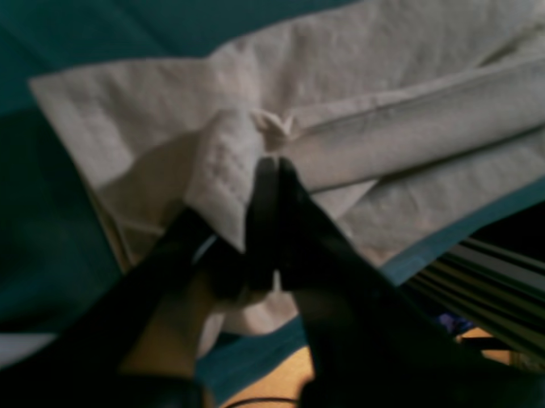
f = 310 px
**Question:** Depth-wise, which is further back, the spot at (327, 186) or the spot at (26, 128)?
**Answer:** spot at (327, 186)

